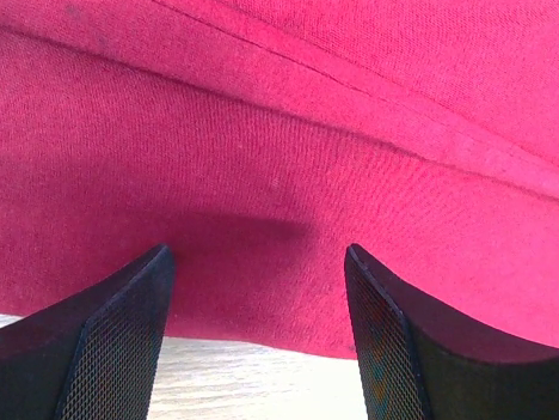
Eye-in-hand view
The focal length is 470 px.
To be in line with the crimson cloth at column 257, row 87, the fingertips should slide 0.001 m to the right.
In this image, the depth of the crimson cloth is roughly 0.142 m.
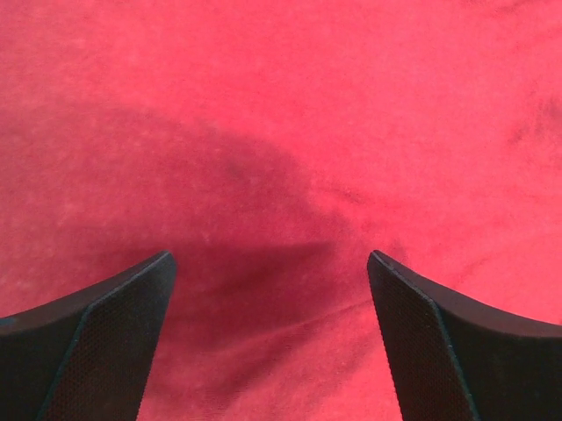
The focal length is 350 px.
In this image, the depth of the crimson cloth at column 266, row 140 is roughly 0.159 m.
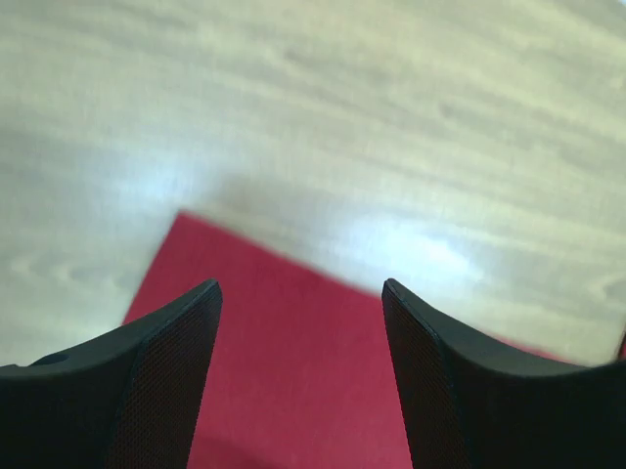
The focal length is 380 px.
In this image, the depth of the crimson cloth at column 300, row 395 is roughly 0.267 m.
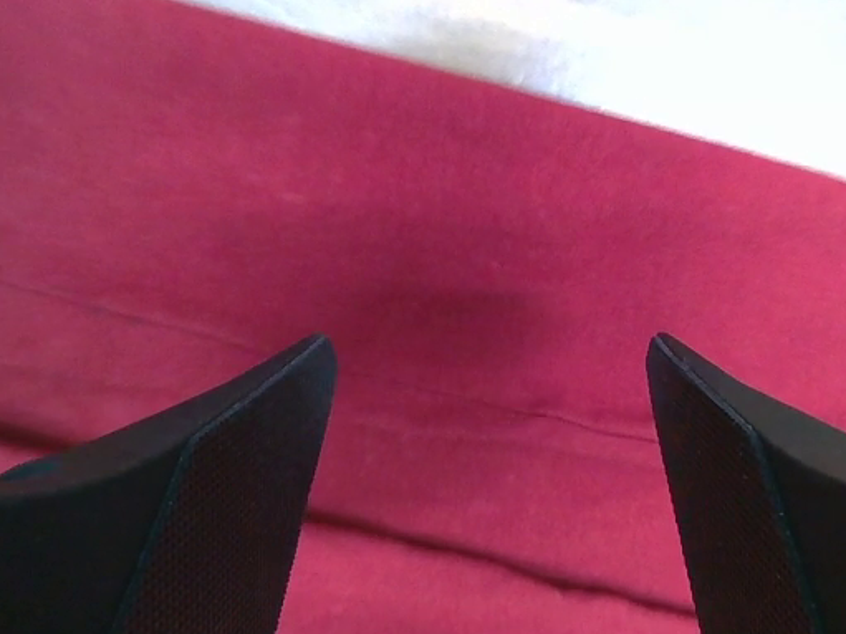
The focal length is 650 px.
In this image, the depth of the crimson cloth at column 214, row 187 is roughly 0.162 m.
